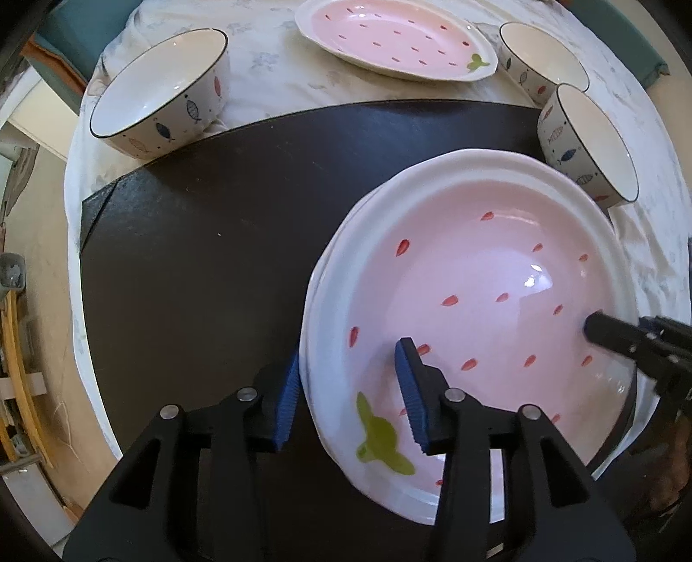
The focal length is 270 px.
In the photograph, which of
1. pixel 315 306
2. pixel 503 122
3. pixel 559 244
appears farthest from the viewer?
pixel 503 122

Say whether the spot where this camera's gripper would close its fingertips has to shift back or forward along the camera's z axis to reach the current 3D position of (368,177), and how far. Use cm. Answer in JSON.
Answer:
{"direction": "forward", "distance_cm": 2.6}

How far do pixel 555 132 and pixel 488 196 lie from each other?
0.336ft

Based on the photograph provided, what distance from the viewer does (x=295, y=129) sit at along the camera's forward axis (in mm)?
158

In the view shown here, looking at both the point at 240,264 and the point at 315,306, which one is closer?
the point at 315,306

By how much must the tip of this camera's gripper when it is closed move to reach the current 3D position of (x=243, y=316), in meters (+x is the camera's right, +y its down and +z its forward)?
(-0.058, -0.013, 0.010)

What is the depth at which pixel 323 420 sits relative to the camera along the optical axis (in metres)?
0.095

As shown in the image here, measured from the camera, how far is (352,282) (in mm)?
109

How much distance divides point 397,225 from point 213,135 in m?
0.148

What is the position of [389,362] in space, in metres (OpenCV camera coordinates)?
(0.020, 0.041, 0.123)

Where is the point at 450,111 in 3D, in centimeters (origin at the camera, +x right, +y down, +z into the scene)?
(8.2, -13.4, 17.2)

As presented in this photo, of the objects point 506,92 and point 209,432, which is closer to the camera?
point 209,432

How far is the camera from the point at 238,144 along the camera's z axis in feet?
0.504

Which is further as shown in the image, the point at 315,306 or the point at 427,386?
the point at 315,306

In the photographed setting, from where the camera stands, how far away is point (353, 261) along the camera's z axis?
0.109m

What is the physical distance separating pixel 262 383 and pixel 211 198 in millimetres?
122

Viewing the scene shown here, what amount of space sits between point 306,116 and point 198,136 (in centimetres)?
8.0

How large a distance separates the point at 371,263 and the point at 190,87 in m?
0.141

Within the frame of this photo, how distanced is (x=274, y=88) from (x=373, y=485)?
255 mm

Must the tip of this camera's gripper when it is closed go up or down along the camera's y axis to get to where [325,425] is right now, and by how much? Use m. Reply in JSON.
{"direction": "down", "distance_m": 0.024}

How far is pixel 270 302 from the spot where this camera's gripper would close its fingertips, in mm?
49

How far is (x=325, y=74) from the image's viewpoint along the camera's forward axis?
0.169 meters

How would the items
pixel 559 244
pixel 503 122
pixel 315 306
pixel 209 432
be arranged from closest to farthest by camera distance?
pixel 209 432 < pixel 315 306 < pixel 559 244 < pixel 503 122

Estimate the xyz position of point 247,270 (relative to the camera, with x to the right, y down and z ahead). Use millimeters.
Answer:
(-57, -4, 144)

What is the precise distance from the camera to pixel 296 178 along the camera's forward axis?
0.153 metres

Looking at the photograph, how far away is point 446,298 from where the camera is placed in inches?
5.16

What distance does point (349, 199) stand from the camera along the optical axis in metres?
0.154
